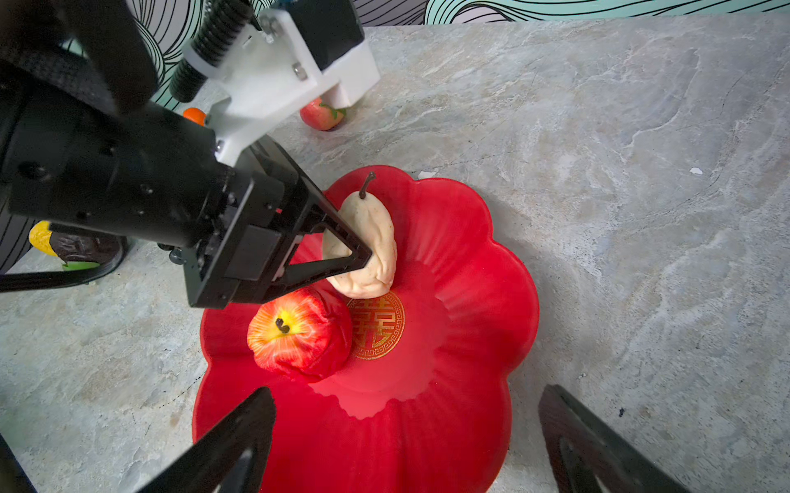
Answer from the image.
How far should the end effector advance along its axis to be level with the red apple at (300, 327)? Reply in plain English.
About 3.3 inches, forward only.
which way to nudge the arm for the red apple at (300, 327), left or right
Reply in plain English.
Left, no doubt.
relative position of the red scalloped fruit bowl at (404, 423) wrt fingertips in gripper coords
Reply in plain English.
You'd move 0.0 inches right, 4.1 inches down and 2.3 inches forward.
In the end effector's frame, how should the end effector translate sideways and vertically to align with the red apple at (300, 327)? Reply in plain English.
The in-plane displacement from the gripper axis to the red apple at (300, 327) amounts to 2.8 inches left and 1.8 inches down.
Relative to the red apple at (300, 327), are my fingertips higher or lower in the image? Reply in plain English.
The fingertips are lower in the image.
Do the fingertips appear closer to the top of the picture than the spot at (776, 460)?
Yes.
